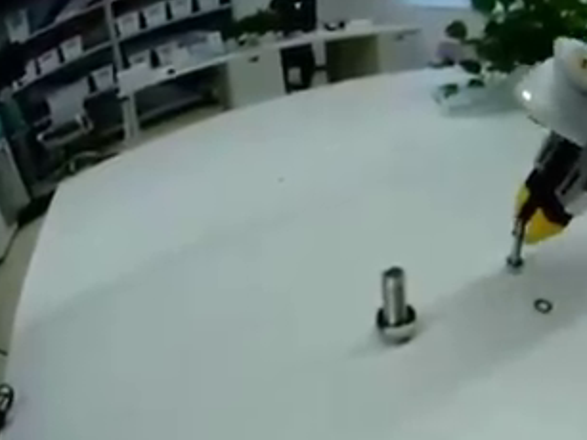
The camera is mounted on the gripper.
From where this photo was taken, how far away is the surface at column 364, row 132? 81.3 cm.
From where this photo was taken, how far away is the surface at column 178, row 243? 57.1 cm.
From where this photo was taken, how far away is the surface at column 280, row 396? 31.5 cm.
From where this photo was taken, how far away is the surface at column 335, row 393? 30.6 cm.
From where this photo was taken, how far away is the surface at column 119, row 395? 35.5 cm.
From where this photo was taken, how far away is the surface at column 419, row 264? 42.2 cm.
